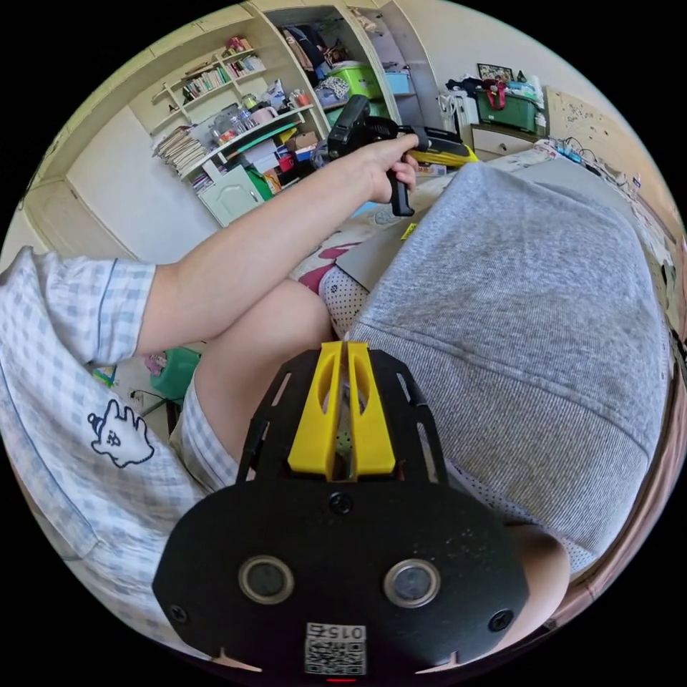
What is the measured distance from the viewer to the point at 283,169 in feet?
7.24

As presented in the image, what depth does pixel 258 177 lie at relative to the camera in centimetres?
200.5

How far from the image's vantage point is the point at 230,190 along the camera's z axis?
69.81 inches

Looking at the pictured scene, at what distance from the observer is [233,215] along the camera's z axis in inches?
79.13

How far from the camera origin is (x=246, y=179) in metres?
1.77

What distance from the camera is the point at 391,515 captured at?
4.3 centimetres

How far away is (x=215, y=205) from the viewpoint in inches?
71.39

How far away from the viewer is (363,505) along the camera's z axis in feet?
0.15

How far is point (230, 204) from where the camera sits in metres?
1.89

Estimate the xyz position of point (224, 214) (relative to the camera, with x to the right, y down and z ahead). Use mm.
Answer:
(-1537, -1684, 1939)
